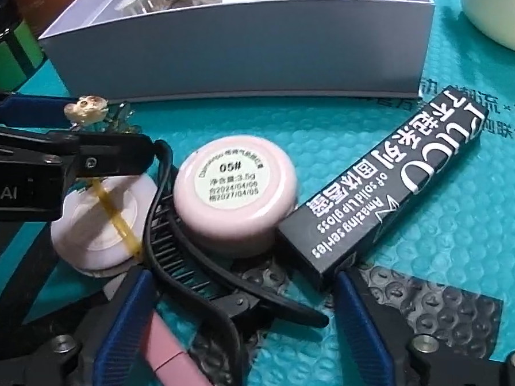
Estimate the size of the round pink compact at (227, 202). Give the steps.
True span ≈ 4.9 cm
Edges: (202, 246), (265, 139)
Span in the image = √((265 - 202)² + (246 - 139)²) = 124 px
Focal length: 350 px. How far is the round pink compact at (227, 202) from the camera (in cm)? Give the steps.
Depth = focal length × true span / span in the image = 350 × 4.9 / 124 = 13.8 cm
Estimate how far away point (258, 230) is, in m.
0.123
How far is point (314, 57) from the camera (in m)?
0.167
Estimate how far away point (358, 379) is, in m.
0.102
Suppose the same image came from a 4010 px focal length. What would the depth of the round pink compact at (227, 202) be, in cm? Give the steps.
Depth = focal length × true span / span in the image = 4010 × 4.9 / 124 = 158.5 cm
